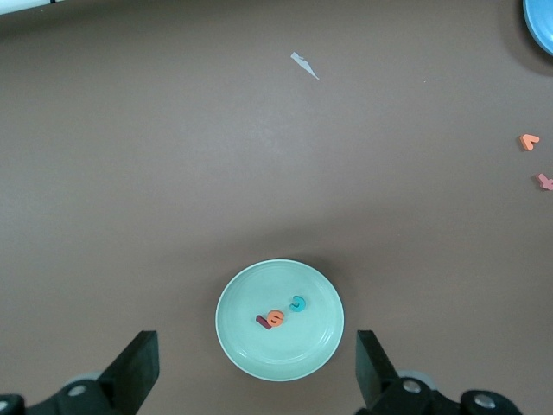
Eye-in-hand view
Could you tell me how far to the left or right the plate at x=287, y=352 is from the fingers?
In the left-right direction, the plate at x=287, y=352 is displaced from the claw by 2.3 centimetres to the right.
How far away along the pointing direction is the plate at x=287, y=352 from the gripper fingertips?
The gripper's remaining advance to be level with the plate at x=287, y=352 is 35.6 centimetres.
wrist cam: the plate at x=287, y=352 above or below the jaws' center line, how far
Looking through the wrist camera, the vertical separation between the gripper's forward line and the plate at x=287, y=352 is 19.6 centimetres down.
